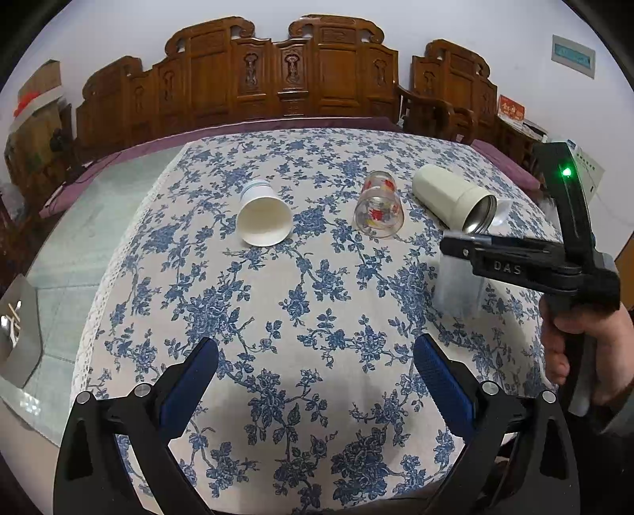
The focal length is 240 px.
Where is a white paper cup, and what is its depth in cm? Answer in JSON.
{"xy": [264, 216], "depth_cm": 28.6}
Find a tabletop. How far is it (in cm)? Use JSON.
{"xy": [317, 277], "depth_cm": 28.0}
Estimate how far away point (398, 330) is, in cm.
23.7
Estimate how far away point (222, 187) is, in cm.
41.1
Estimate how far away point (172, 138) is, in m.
0.988
